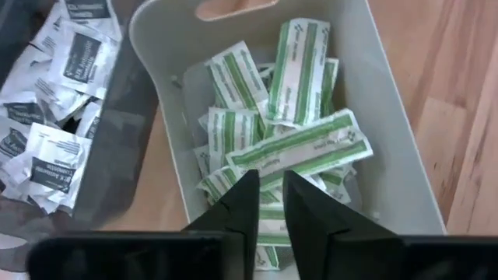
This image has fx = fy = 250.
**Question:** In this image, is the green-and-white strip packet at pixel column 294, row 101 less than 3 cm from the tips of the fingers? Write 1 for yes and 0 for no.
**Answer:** 0

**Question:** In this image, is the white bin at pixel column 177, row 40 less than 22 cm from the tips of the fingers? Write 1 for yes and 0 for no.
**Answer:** 1

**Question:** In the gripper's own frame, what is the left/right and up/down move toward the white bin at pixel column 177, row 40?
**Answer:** left 6.3 cm, then up 6.3 cm

